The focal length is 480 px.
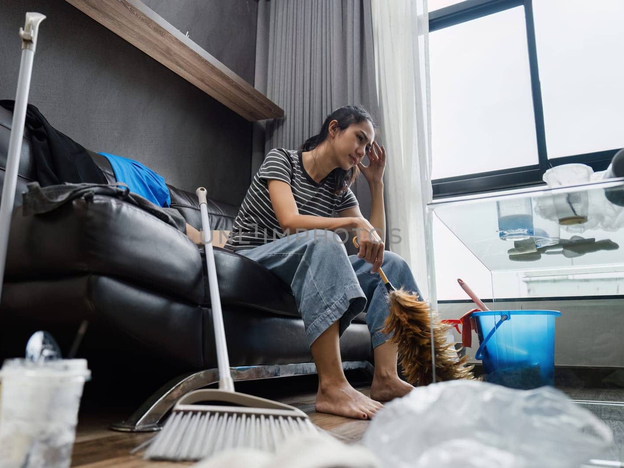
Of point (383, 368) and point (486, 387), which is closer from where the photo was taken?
point (486, 387)

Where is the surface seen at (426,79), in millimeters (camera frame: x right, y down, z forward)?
(613, -831, 2619)

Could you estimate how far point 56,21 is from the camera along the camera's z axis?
1913 millimetres

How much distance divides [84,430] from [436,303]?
71cm

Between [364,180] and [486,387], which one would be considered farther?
[364,180]

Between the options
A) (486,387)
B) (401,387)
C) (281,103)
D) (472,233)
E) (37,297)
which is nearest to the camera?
(486,387)

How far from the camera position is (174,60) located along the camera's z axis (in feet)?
7.49

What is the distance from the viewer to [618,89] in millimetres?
2446

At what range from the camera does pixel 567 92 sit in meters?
2.54

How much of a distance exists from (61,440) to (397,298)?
91 cm

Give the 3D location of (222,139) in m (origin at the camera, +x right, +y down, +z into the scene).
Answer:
(-0.53, -0.56, 2.85)

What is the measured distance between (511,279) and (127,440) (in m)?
0.90

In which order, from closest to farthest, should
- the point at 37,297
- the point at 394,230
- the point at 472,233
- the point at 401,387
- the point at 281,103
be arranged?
the point at 37,297 < the point at 472,233 < the point at 401,387 < the point at 394,230 < the point at 281,103

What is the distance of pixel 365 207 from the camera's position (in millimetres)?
2640

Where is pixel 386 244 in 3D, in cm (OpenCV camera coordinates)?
(38, 6, 249)

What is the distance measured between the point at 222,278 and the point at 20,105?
541 mm

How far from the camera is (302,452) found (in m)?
0.39

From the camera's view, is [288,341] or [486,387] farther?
[288,341]

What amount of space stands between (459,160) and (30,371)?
2.63m

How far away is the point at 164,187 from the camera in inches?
77.3

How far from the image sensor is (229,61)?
2.95 metres

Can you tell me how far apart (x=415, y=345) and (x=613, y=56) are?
2130 mm

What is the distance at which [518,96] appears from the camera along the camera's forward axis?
104 inches
